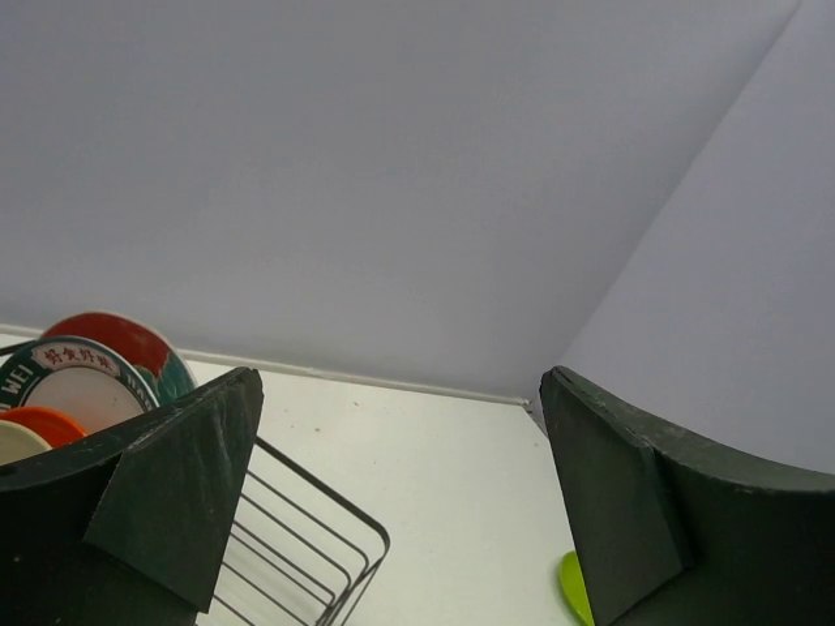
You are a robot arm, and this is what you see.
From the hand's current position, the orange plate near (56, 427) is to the left.
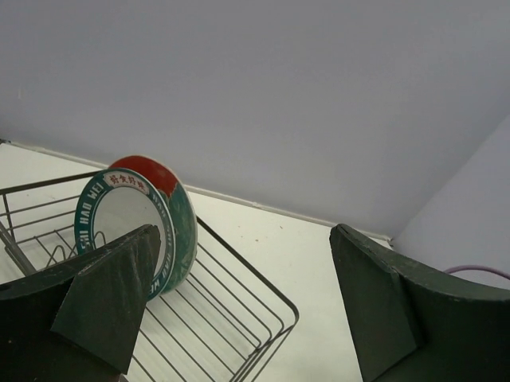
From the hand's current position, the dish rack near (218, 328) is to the left.
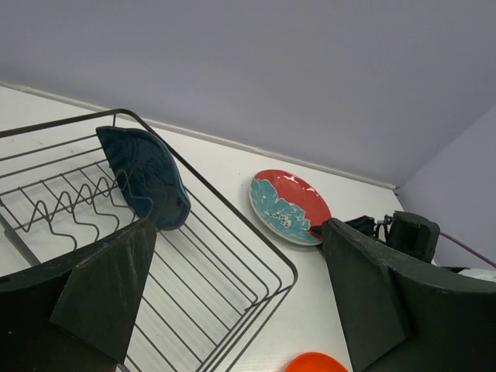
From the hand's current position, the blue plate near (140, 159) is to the left.
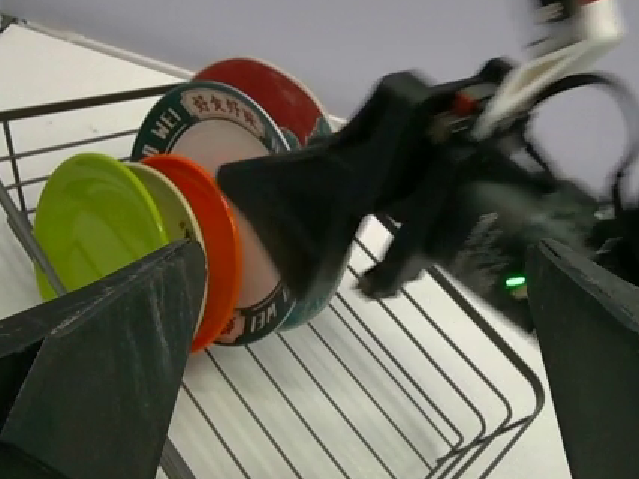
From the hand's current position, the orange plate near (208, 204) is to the left.
